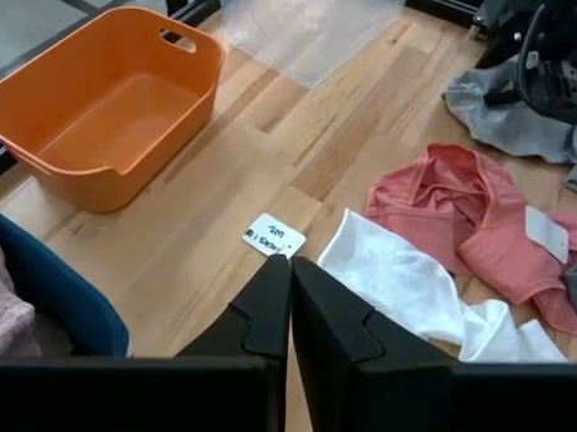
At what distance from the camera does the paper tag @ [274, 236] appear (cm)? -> 37.3 centimetres
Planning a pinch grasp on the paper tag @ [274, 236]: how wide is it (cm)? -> 4.9 centimetres
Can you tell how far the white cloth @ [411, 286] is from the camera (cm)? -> 33.3 centimetres
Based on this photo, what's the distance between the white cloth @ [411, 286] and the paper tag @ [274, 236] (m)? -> 0.123 metres
